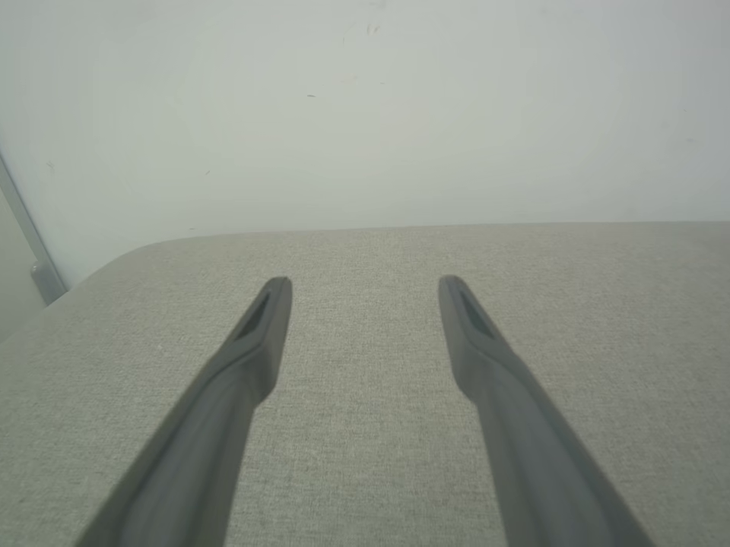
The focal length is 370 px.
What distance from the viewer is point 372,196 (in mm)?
685

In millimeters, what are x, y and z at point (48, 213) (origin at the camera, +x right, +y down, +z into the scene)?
(-649, -124, 759)

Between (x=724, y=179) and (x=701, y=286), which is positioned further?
(x=724, y=179)

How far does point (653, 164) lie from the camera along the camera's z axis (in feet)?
2.046

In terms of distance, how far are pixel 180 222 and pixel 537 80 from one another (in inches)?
27.59

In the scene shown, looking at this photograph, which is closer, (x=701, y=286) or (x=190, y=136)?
(x=701, y=286)

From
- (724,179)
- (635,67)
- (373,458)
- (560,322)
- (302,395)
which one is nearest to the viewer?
(373,458)

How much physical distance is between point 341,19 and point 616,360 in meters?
0.578

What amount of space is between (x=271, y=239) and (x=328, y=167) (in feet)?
0.725

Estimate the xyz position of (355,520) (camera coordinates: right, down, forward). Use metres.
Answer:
(-0.005, 0.131, 0.197)

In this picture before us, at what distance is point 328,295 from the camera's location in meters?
0.362

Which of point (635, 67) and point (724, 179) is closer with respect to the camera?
point (635, 67)

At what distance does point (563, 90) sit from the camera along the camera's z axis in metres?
0.575

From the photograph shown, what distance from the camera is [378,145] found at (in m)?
0.639

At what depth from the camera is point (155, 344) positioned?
1.058 ft

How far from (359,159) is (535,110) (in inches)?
12.08

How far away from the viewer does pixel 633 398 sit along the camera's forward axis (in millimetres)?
236

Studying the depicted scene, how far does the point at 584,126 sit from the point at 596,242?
0.301 m

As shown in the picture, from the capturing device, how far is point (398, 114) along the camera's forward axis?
0.611 meters

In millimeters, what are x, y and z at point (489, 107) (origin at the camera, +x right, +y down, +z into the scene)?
(206, -275, 595)

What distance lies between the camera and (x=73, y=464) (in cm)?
23.4

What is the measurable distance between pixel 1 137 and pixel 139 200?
0.270 m

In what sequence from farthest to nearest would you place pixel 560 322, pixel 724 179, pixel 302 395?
1. pixel 724 179
2. pixel 560 322
3. pixel 302 395
